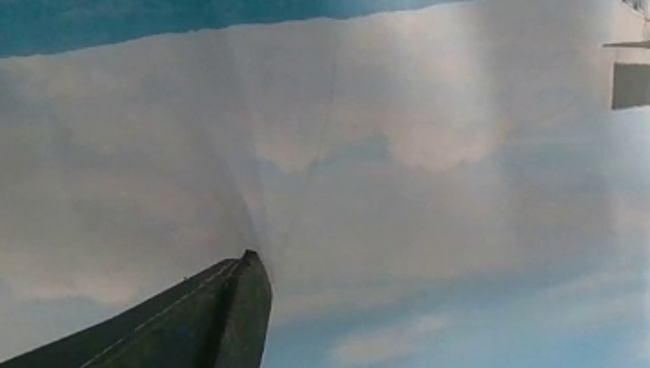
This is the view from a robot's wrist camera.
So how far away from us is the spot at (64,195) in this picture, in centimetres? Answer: It's 15.4 cm away.
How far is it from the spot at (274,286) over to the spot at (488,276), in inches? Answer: roughly 1.7 in
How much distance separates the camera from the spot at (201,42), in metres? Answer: 0.146 m or so.
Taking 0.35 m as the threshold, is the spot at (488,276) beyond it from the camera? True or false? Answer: false
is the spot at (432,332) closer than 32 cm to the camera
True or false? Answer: true
